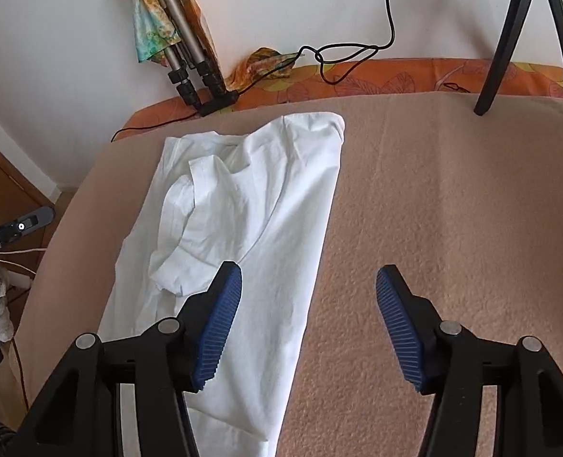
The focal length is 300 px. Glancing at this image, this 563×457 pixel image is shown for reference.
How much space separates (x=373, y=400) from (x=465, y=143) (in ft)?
0.748

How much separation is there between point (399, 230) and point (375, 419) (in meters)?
0.139

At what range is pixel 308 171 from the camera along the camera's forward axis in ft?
0.827

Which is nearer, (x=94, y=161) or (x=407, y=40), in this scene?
(x=407, y=40)

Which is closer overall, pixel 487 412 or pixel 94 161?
pixel 487 412

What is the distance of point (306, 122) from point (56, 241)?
19.27 inches

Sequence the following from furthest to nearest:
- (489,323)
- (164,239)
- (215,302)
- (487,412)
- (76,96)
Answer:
(76,96) → (164,239) → (489,323) → (487,412) → (215,302)

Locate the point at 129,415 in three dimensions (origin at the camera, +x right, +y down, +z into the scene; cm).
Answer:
(-12.4, 15.1, 17.9)

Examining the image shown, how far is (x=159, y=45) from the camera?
33.6cm

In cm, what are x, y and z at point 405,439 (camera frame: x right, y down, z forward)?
(7.3, 13.6, 13.9)

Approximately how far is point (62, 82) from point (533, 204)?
37.12 inches

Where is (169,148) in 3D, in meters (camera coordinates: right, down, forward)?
(-0.150, -0.102, 0.361)

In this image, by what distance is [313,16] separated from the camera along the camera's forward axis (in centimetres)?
31.0

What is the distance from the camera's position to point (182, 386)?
6.8 centimetres

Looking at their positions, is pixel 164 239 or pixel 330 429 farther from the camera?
pixel 164 239

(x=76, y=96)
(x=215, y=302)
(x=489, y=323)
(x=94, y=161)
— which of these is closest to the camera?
(x=215, y=302)

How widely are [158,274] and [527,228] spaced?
30.3cm

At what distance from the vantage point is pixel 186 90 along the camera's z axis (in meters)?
0.408

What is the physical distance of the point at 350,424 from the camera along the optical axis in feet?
0.517

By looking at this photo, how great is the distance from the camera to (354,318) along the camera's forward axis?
194 mm

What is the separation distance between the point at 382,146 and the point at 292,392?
0.733 feet

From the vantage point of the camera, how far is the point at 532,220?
169 millimetres

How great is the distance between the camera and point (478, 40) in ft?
0.837
